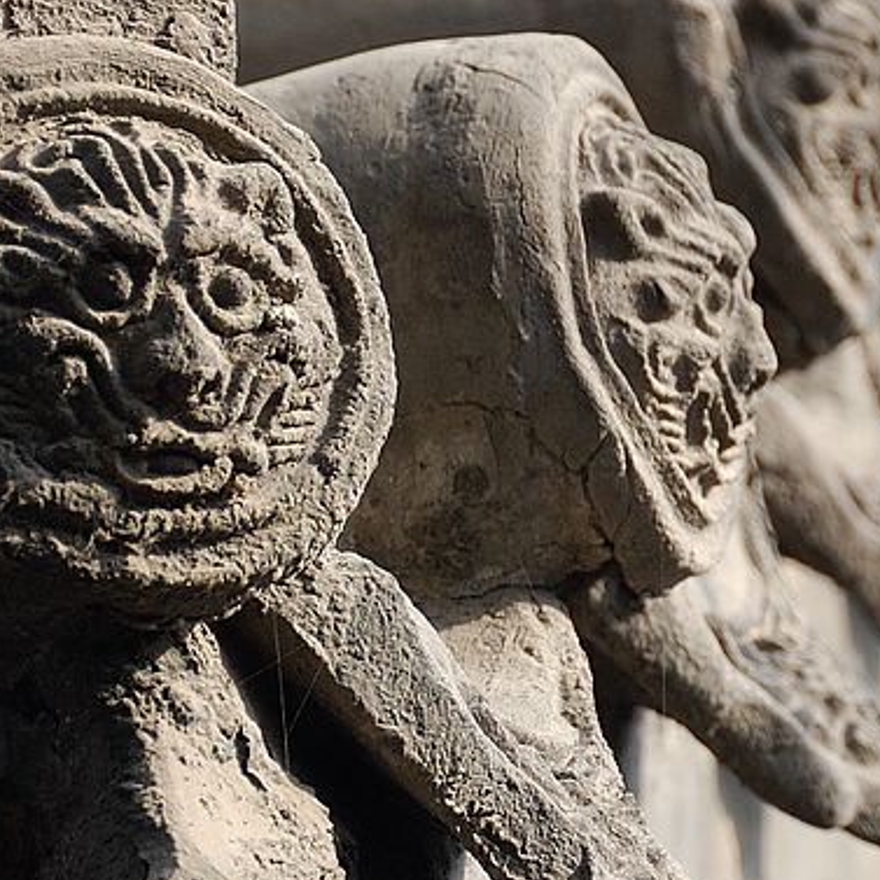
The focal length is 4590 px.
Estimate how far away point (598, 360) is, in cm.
122.9
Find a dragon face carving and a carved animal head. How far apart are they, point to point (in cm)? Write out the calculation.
Dragon face carving: at (110, 332), depth ≈ 98.3 cm
Carved animal head: at (131, 325), depth ≈ 98.5 cm
Offset across the image ≈ 0.5 cm
Depth offset = 98.5 - 98.3 = 0.2 cm
Total distance = √(offset across the image² + depth offset²) = √(0.5² + 0.2²) = 0.5 cm
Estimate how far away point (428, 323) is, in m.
1.233
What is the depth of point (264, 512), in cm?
100.9
